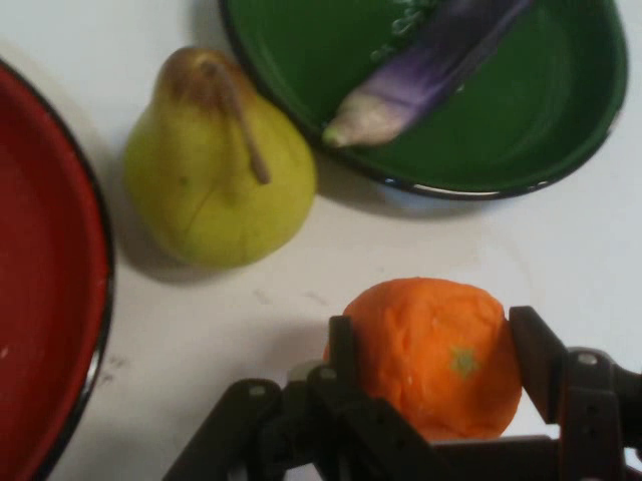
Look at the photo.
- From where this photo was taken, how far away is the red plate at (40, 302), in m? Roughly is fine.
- 0.24 m.
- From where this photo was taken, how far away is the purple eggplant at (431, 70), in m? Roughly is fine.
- 0.28 m.
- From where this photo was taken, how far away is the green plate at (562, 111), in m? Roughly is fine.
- 0.33 m.
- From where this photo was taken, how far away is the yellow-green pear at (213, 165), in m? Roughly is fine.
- 0.20 m.
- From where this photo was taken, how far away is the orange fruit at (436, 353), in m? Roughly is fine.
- 0.16 m.
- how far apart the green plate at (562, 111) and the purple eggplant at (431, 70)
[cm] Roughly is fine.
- 9 cm.
